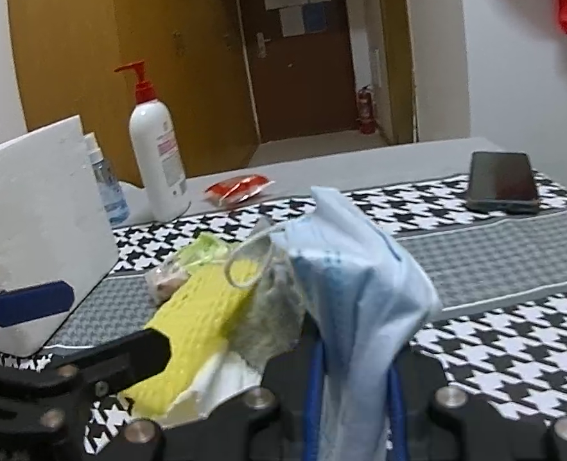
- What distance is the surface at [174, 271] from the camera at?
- roughly 30.5 centimeters
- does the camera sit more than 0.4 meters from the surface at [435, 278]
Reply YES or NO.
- NO
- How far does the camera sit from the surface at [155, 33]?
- roughly 165.2 centimeters
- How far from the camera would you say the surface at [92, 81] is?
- roughly 139.5 centimeters
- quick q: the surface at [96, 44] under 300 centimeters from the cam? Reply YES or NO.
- YES
